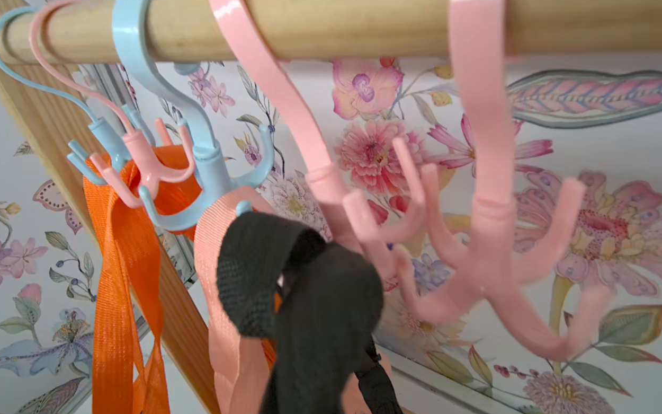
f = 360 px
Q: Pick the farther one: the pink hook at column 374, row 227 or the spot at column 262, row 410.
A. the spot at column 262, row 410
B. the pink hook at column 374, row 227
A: B.
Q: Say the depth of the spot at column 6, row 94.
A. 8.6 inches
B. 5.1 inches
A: A.
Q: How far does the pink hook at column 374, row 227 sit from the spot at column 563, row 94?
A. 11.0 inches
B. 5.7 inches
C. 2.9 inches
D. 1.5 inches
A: A.
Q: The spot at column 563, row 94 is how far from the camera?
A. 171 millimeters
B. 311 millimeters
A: B.
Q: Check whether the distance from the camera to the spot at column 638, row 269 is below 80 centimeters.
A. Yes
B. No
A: A.
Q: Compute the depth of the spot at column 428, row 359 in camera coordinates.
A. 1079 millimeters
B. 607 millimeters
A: B.
